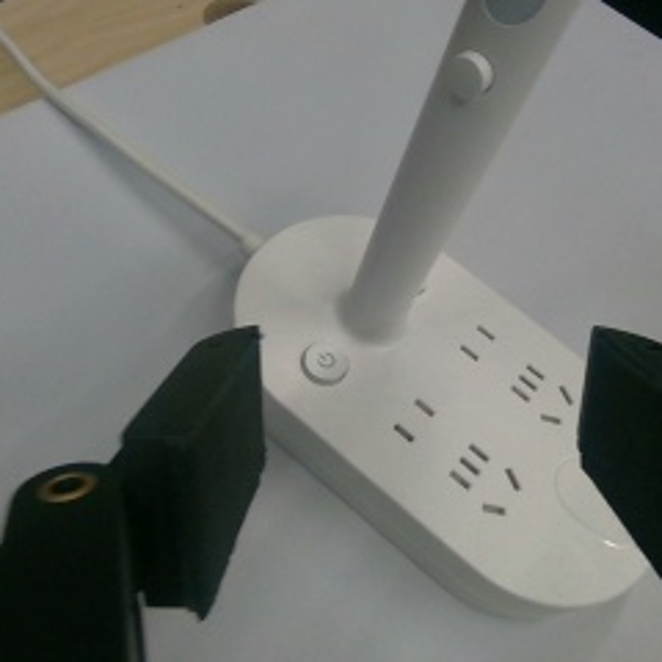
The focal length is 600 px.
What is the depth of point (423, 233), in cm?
17.0
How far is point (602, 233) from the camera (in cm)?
32.8
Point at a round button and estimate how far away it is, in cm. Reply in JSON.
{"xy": [324, 359], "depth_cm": 20.6}
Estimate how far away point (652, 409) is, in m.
0.082
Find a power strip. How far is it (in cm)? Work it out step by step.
Position in the image: (428, 420)
Endpoints: (258, 251), (636, 581)
Apparent size = sqrt((636 - 258)^2 + (581 - 251)^2) = 502 px
True size ≈ 17.4 cm
Depth = focal length * true size / apparent size = 600 * 17.4 / 502 = 20.8 cm
